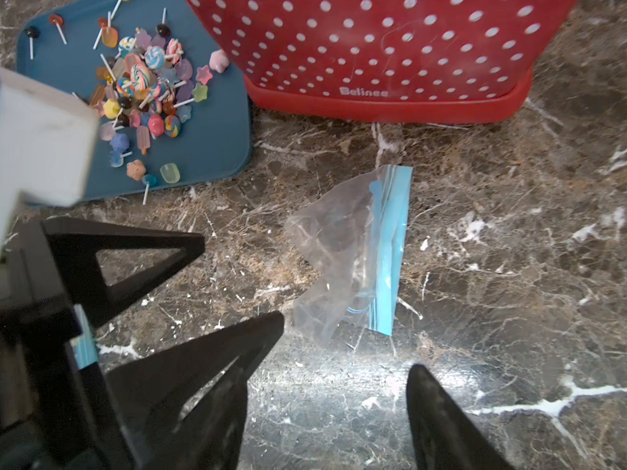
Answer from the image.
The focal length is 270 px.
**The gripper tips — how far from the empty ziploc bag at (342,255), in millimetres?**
about 199 millimetres

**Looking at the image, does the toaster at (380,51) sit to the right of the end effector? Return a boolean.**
true

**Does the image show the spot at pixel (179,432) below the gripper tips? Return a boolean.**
true

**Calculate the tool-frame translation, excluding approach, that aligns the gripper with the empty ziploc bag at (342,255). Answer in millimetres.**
right by 16 millimetres, down by 68 millimetres

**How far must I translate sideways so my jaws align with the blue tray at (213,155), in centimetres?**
left by 14.0 centimetres

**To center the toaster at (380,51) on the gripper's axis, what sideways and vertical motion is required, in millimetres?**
right by 36 millimetres, up by 106 millimetres

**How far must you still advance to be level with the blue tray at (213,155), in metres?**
about 0.269 metres

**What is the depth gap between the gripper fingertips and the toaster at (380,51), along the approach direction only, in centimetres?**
about 15.5 centimetres

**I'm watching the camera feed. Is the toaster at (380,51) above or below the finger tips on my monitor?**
above

